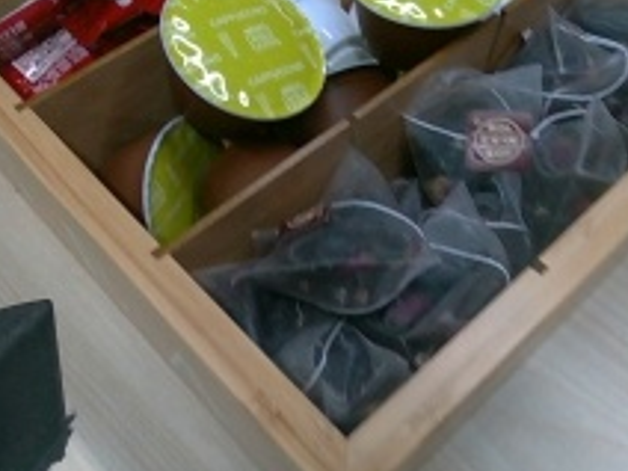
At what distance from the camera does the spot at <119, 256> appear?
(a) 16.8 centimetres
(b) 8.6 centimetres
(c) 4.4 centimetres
(a)

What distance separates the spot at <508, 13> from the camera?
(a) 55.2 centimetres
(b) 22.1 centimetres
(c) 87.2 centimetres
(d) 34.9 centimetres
(b)

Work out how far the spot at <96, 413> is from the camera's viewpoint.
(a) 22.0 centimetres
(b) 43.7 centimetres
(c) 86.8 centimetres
(a)

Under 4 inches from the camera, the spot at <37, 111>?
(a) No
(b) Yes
(a)

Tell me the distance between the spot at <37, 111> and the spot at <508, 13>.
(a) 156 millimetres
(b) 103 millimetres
(a)

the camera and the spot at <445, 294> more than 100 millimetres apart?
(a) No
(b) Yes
(b)

